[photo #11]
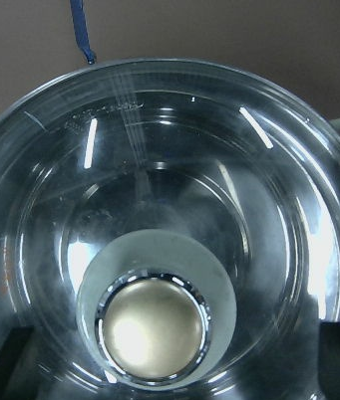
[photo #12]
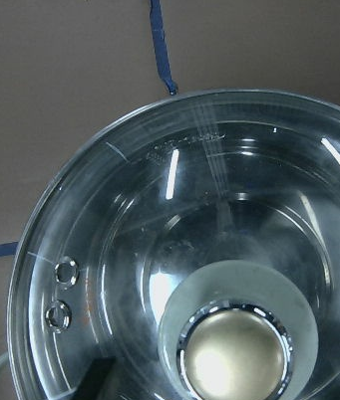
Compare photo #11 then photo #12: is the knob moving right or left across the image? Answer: right
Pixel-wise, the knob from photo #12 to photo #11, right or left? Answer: left
